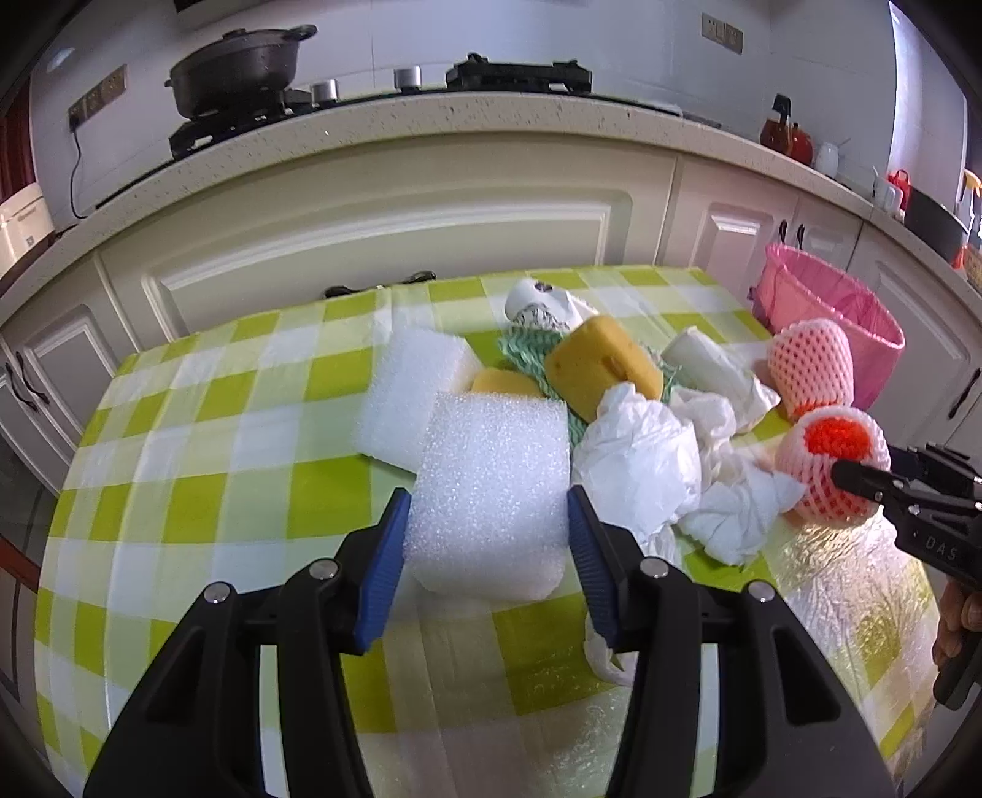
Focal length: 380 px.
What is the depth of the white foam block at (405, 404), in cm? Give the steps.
Physical span: about 8.5 cm
Endpoints: (374, 457), (447, 334)
Span in the image = sqrt((447 - 374)^2 + (457 - 334)^2) = 143 px
Distance from the camera = focal length * physical span / span in the image = 380 * 8.5 / 143 = 22.6 cm
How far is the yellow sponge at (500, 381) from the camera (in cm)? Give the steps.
Physical span: about 4.0 cm
Endpoints: (474, 379), (537, 384)
Span in the image = sqrt((537 - 474)^2 + (384 - 379)^2) = 63 px
Distance from the camera = focal length * physical span / span in the image = 380 * 4.0 / 63 = 24.1 cm
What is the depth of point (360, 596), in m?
0.068
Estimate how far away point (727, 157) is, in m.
0.325
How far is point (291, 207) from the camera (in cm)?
31.3
